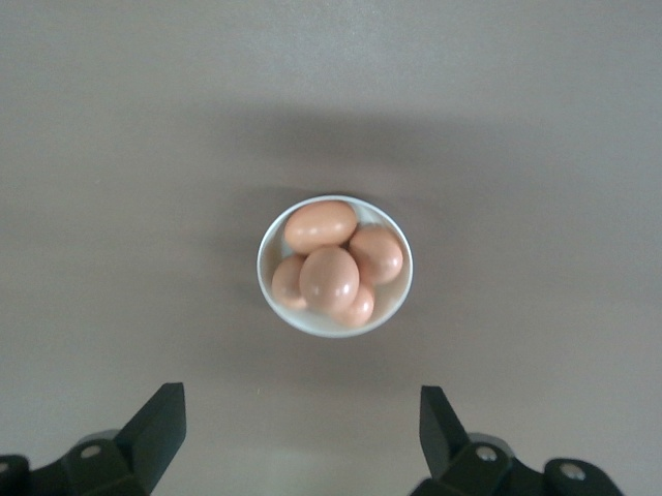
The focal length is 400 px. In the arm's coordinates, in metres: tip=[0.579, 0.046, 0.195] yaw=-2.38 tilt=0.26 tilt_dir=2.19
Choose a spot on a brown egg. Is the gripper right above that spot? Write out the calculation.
Brown egg: pixel (323, 222)
Spot straight below the gripper: (323, 264)
Error right in the image ≈ 0.000 m
Error up in the image ≈ 0.025 m
Image right, in the arm's axes = (cos(yaw), sin(yaw)) = (cos(-2.38), sin(-2.38)) = (-0.724, -0.690)
Image up, in the arm's axes = (-sin(yaw), cos(yaw)) = (0.690, -0.724)
Move = error right * image right + error up * image up = 0.000 * (-0.724, -0.690) + 0.025 * (0.690, -0.724) = (0.017, -0.018) m
New position = tip + move = (0.579, 0.046) + (0.017, -0.018) = (0.596, 0.028) m
Length of the move = sqrt(0.017^2 + (-0.018)^2) = 0.025 m
Lined up (within 0.02 m)? 0.025 >= 0.02, so no
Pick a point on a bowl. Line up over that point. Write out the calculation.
Bowl: pixel (389, 295)
Spot straight below the gripper: (323, 264)
Error right in the image ≈ 0.052 m
Error up in the image ≈ -0.037 m
Image right, in the arm's axes = (cos(yaw), sin(yaw)) = (cos(-2.38), sin(-2.38)) = (-0.724, -0.690)
Image up, in the arm's axes = (-sin(yaw), cos(yaw)) = (0.690, -0.724)
Move = error right * image right + error up * image up = 0.052 * (-0.724, -0.690) + (-0.037) * (0.690, -0.724) = (-0.063, -0.009) m
New position = tip + move = (0.579, 0.046) + (-0.063, -0.009) = (0.516, 0.037) m
Length of the move = sqrt((-0.063)^2 + (-0.009)^2) = 0.064 m
Already lined up (within 0.02 m)? 0.064 >= 0.02, so no
